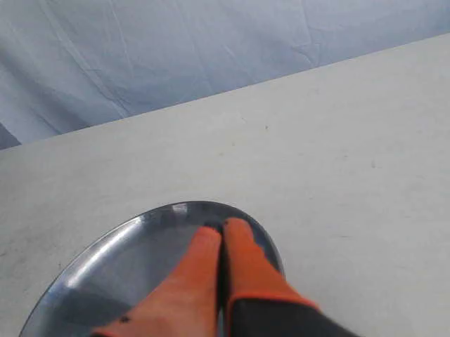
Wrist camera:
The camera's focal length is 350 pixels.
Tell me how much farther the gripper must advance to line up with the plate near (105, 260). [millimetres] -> 236 millimetres
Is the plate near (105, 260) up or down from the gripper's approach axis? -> down
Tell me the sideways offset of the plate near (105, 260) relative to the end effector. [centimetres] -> left by 13.4 centimetres
